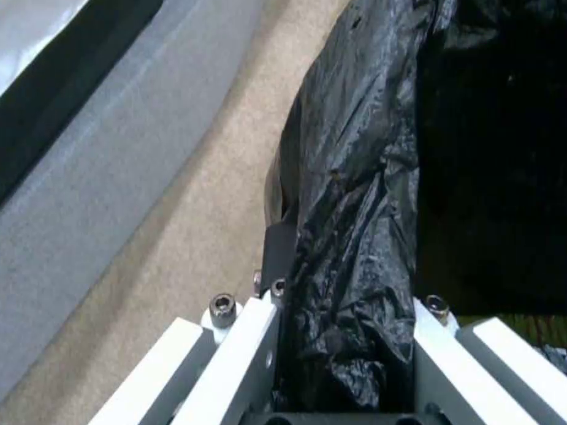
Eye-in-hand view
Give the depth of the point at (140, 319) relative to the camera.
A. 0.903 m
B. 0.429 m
B.

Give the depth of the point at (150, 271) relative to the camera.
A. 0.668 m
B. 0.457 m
B.

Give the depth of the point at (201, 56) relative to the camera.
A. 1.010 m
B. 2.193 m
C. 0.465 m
C.

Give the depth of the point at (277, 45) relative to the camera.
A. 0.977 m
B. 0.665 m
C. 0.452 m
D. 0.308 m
B.

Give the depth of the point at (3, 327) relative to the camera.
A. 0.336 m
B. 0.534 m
A.

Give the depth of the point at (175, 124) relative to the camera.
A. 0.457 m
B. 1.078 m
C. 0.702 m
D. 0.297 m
A.

